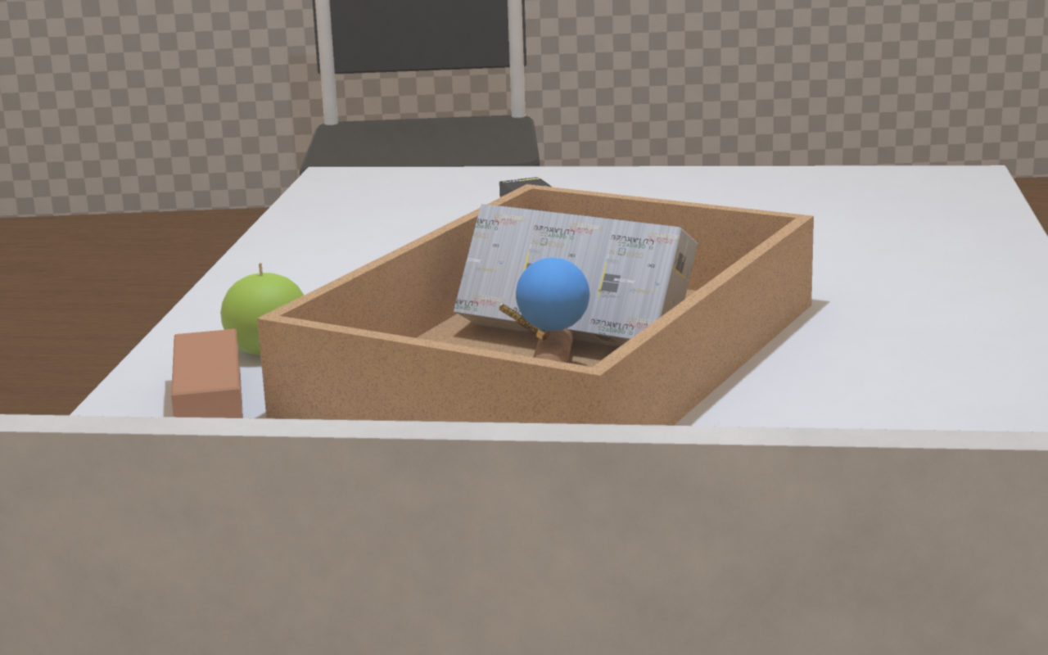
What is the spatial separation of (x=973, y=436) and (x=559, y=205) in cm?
73.0

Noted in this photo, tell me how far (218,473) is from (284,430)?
0.04 metres

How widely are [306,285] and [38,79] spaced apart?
3.23 m

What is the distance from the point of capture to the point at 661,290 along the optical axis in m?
1.23

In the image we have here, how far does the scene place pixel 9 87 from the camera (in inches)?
174.12

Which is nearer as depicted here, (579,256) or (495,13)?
(579,256)

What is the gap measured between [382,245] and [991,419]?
63.3cm

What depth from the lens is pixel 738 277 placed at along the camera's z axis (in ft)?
3.94

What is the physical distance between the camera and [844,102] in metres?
4.50

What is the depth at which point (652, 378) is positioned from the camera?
1.09 m

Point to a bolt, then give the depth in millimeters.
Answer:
(524,322), 1222 millimeters

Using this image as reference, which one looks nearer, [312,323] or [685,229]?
[312,323]

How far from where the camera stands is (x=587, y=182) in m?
1.74

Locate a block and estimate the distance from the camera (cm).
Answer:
(206,375), 114.8 cm

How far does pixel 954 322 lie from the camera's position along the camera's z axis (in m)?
1.31

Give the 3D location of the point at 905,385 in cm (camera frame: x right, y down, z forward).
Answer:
(27.0, 4.1, 118.7)

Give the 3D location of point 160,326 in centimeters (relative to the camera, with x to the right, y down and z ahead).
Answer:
(-29.5, -0.1, 135.9)

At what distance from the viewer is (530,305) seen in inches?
46.65

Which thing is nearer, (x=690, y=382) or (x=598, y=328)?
(x=690, y=382)
